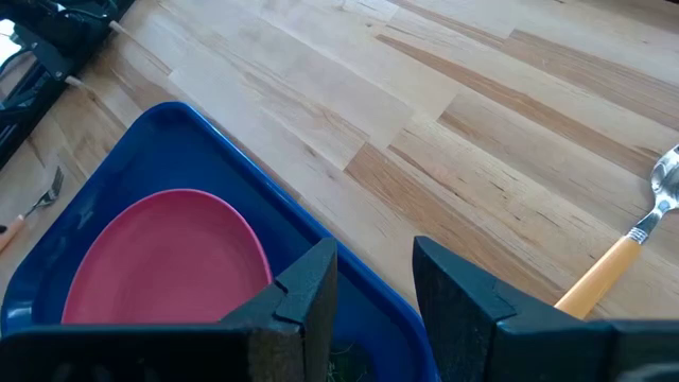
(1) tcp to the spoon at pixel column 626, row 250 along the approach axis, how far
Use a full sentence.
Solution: The axial distance from the jaws to the spoon at pixel column 626, row 250 is 12.1cm.
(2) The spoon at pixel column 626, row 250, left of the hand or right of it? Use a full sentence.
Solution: To line up with the spoon at pixel column 626, row 250, the gripper must shift right.
